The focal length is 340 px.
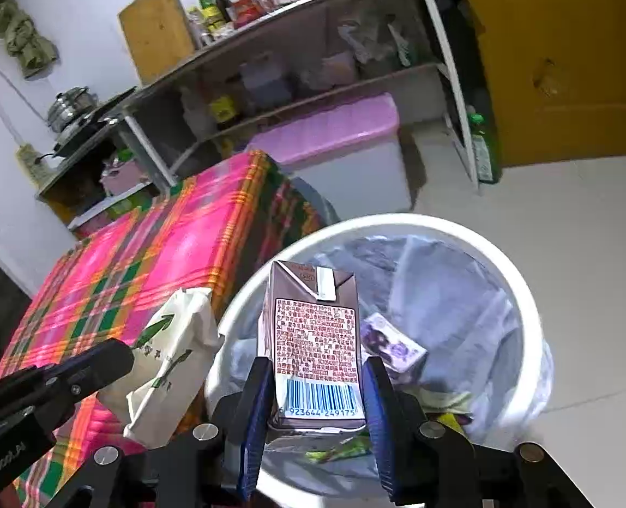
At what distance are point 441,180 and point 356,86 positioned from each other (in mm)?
454

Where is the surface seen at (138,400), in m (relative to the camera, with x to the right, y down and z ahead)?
(-0.096, 0.078, 0.152)

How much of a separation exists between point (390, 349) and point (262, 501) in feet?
0.62

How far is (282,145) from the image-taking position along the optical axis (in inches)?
41.30

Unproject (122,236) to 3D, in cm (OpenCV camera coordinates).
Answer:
(-32.7, -3.6, 51.2)

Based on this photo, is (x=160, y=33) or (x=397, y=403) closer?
(x=397, y=403)

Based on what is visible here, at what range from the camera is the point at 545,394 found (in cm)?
18.3

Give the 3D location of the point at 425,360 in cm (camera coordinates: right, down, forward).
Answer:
(11.9, 11.0, 32.6)

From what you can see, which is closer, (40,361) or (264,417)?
(264,417)

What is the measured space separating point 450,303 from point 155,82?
3.426 ft

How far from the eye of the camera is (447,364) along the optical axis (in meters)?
0.31

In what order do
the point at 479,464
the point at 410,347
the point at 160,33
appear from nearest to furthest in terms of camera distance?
the point at 479,464, the point at 410,347, the point at 160,33

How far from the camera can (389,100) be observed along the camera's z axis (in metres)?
1.00

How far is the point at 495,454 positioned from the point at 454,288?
0.766 feet

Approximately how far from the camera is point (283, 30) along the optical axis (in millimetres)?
1104

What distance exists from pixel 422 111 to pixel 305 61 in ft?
1.74

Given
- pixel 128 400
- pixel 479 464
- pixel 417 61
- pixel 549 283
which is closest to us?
pixel 479 464

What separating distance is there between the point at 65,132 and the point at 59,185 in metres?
0.26

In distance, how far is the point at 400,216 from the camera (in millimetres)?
296

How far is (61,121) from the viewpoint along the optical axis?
1241 mm

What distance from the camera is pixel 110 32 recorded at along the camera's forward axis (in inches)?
44.43

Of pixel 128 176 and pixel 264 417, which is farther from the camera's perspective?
pixel 128 176

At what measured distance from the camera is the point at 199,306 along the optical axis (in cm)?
16.9
